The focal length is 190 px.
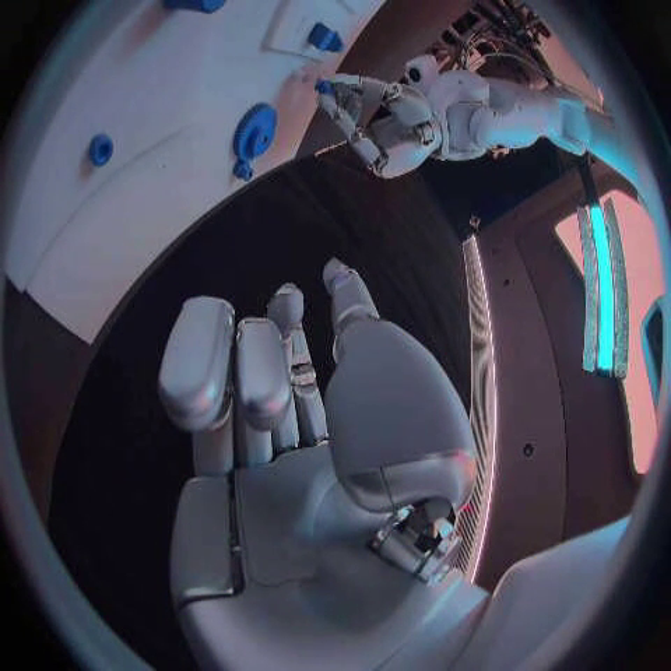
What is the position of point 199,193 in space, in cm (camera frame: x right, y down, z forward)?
(-14.0, -12.1, 15.0)

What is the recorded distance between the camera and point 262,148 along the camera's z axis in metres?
0.167

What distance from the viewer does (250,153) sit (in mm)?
162

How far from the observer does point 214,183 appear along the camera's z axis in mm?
162

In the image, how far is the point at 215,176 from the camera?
0.514 feet

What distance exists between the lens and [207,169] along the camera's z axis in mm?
138

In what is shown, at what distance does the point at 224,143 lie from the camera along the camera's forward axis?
0.434ft

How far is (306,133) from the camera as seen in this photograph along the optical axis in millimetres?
260

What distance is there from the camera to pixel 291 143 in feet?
0.804

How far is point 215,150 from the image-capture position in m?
0.129
